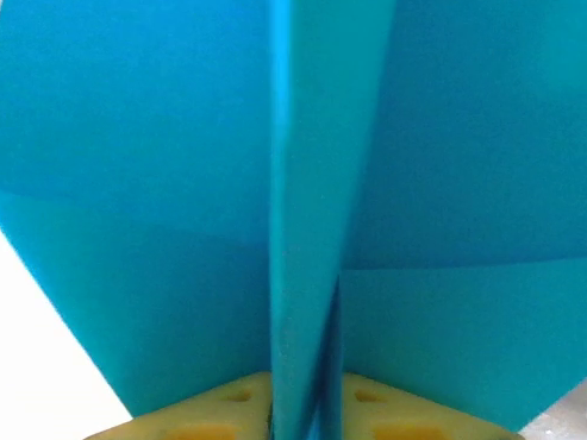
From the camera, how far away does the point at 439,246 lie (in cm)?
6.7

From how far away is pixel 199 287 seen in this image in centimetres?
6.7

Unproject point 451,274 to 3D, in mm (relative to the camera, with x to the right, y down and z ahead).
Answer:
(23, 8, 68)

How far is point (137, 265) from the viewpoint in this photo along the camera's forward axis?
64 mm

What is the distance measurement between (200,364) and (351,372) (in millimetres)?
25

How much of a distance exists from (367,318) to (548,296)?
0.03 meters

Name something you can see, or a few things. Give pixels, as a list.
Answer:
- paper (158,130)

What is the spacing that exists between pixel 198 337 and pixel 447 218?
4.1 centimetres

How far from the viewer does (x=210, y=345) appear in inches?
2.93

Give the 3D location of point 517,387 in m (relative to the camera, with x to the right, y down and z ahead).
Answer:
(0.038, 0.028, 0.078)

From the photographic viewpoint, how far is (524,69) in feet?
0.20

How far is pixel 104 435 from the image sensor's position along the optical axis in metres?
0.07

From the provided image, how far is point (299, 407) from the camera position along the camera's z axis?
0.07 meters

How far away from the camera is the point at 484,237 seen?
0.218ft

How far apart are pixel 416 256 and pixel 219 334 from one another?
32 mm
